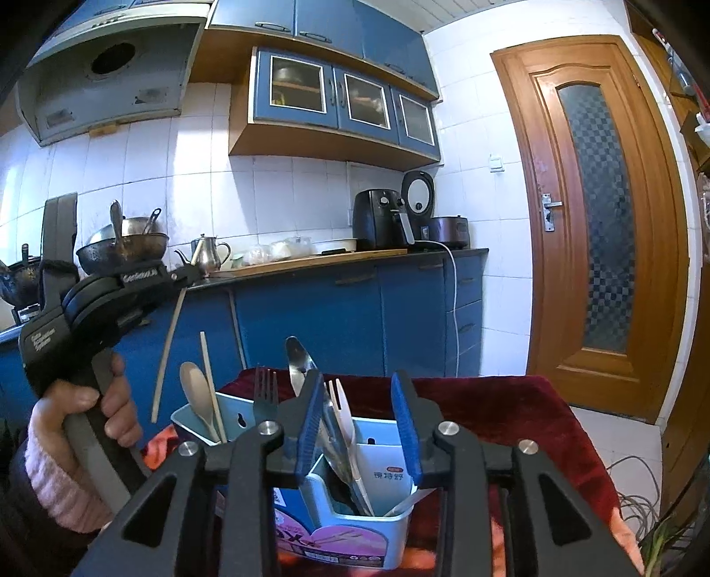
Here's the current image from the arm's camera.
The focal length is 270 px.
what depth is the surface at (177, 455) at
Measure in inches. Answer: 2.4 inches, roughly.
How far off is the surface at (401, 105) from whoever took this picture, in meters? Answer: Roughly 1.122 meters.
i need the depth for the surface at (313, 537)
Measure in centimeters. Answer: Its depth is about 13.5 centimeters.
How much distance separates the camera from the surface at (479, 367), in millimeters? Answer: 1460 millimeters from the camera.
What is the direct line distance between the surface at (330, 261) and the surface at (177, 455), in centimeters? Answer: Around 69.0 centimeters.
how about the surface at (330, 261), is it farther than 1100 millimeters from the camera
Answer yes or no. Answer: no
